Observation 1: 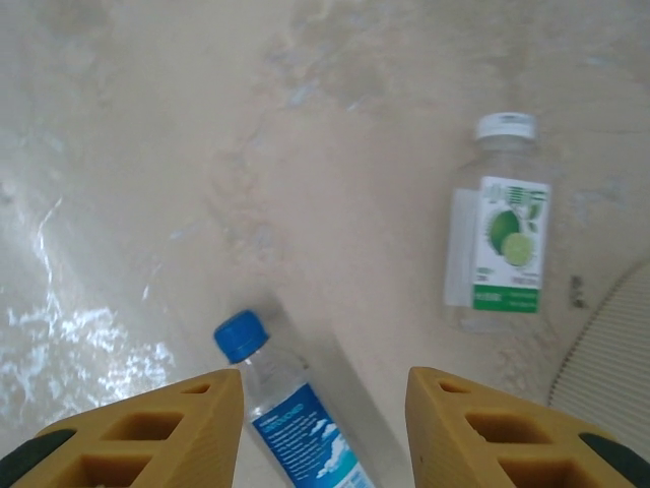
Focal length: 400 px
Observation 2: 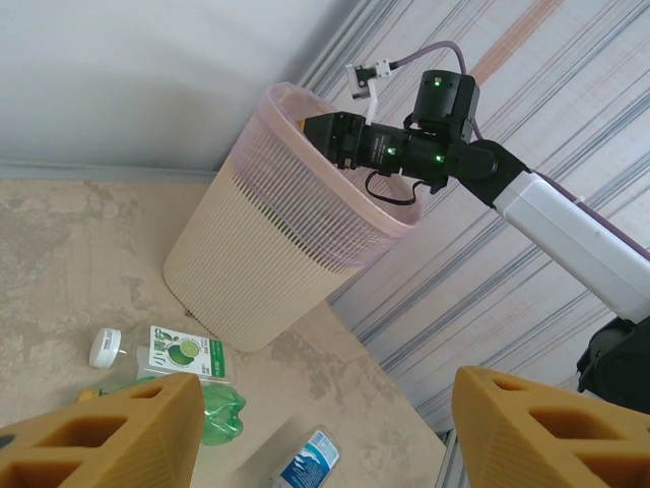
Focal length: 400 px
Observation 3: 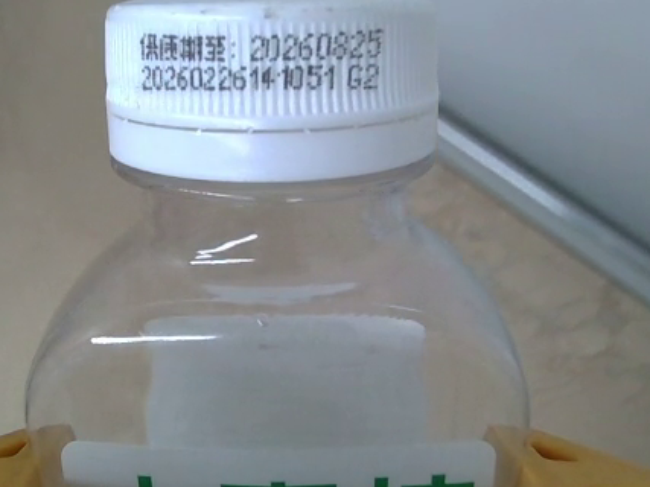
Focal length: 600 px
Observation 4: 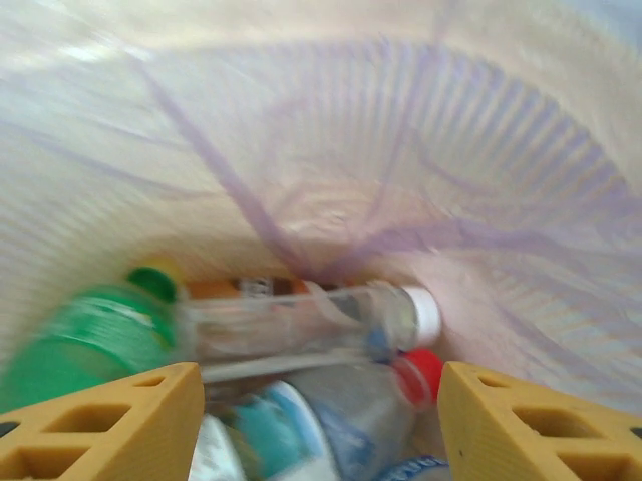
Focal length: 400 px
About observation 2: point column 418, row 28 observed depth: 29.7 in
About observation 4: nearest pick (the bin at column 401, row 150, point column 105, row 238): the bin at column 401, row 150
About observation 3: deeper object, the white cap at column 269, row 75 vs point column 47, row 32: point column 47, row 32
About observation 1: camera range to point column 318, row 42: 11.6 in
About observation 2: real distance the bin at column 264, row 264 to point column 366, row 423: 13.4 in
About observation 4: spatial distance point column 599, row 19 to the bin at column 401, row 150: 3.2 in
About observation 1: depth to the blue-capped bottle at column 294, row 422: 9.2 in
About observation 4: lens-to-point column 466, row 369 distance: 3.4 in
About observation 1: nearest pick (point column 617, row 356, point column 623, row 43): point column 617, row 356
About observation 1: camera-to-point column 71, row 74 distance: 10.4 in
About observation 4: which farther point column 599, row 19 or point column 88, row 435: point column 599, row 19
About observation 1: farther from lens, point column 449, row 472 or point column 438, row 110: point column 438, row 110
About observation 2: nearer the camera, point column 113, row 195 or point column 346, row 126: point column 346, row 126
